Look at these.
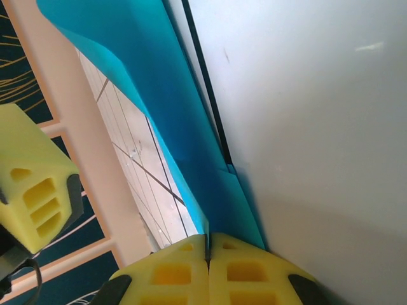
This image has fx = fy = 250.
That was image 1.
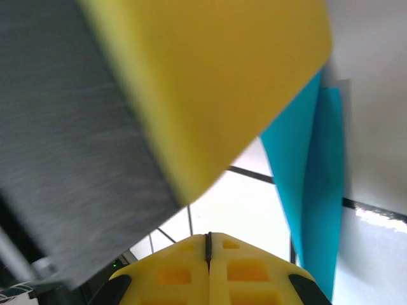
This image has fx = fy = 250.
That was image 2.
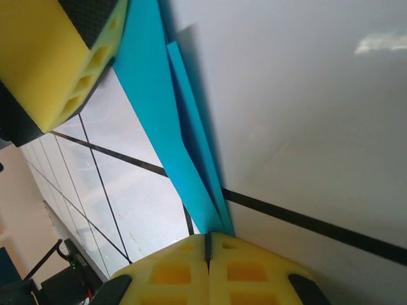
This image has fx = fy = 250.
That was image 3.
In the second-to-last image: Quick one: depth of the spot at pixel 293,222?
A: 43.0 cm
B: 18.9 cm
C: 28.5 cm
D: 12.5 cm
D
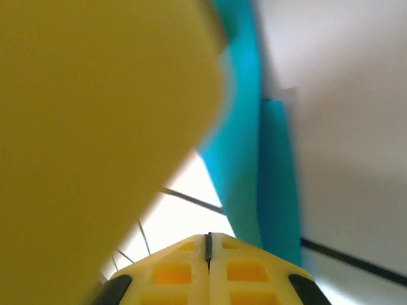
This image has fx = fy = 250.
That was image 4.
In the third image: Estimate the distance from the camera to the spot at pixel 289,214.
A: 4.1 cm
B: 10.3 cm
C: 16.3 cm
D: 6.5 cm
D
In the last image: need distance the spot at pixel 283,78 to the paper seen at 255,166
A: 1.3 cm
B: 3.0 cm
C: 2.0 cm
B
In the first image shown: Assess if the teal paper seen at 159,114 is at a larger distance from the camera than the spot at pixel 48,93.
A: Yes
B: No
B
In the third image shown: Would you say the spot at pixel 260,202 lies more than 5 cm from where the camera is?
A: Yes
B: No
A
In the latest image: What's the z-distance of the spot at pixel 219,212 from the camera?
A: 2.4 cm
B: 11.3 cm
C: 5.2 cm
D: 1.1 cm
B
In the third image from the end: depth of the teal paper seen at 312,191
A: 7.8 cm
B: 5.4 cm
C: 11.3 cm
C
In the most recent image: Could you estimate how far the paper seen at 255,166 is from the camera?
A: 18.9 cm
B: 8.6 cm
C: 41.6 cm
B
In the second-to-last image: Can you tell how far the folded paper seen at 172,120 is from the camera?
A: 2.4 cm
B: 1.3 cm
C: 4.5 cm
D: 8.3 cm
D
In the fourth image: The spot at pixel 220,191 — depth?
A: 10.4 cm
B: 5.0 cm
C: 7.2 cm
A
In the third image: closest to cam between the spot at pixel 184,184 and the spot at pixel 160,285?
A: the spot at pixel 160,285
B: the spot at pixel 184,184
A
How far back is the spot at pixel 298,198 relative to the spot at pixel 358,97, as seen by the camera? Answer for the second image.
2.9 cm.
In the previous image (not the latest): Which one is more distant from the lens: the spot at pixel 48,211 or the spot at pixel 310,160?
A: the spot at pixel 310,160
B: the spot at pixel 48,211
B
